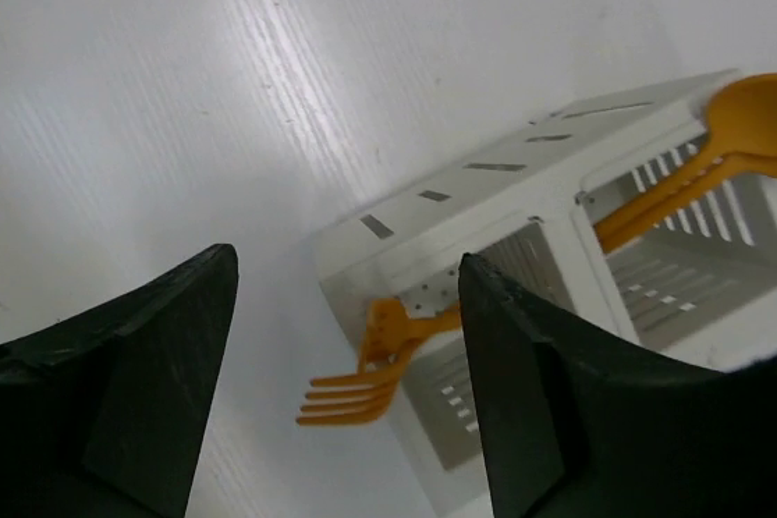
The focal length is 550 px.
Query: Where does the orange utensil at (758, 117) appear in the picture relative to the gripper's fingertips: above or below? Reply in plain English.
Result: In the picture, the orange utensil at (758, 117) is above the gripper's fingertips.
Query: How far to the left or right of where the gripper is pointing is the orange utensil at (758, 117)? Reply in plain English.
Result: Measured sideways from the fingers, the position of the orange utensil at (758, 117) is 6.2in to the right.
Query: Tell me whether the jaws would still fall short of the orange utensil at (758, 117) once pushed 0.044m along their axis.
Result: Yes.
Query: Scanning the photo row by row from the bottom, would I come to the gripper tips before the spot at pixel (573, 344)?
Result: No.
